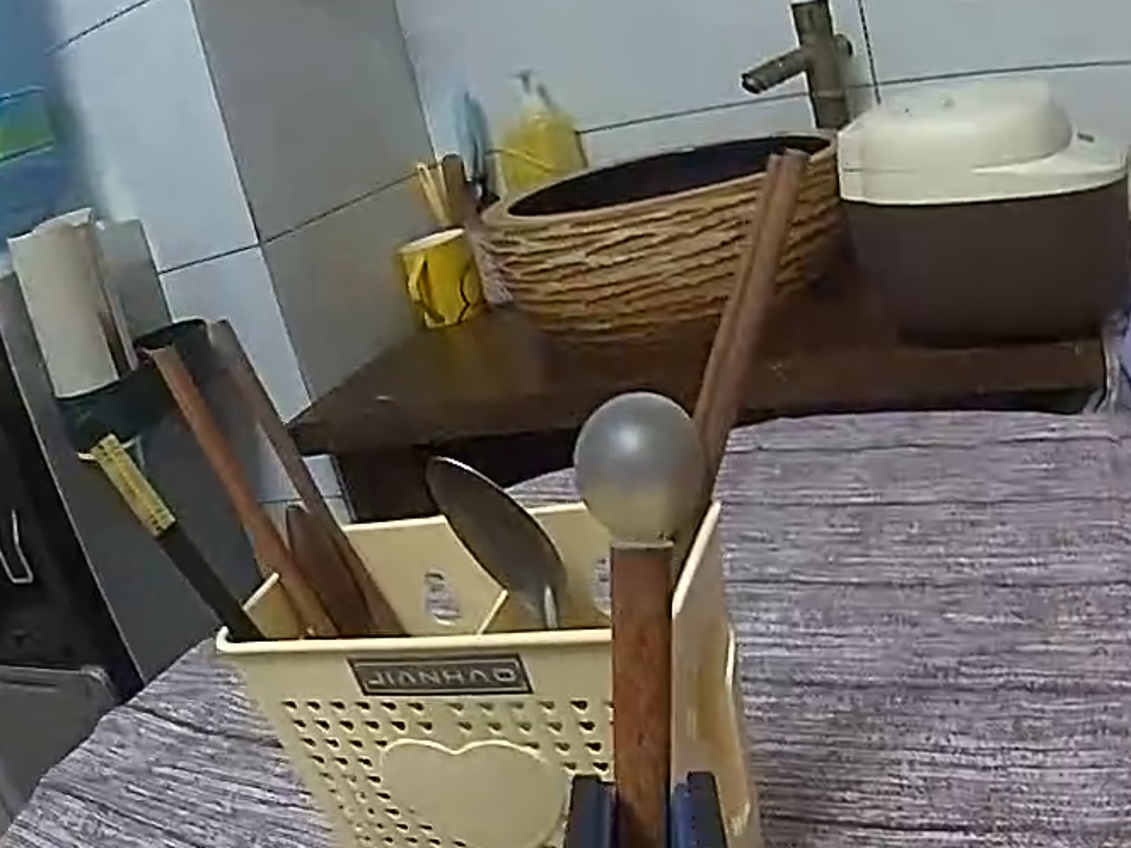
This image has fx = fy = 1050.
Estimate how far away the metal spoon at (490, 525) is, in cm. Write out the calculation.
Physical size ~ 5.9 cm
Edge pixels: (427, 462), (568, 603)
Size in pixels = sqrt((568 - 427)**2 + (603 - 462)**2) = 199 px
Depth = focal length * physical size / size in pixels = 1050 * 5.9 / 199 = 31.1 cm
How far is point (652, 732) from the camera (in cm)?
11.9
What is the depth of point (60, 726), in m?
1.07
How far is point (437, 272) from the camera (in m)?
1.22
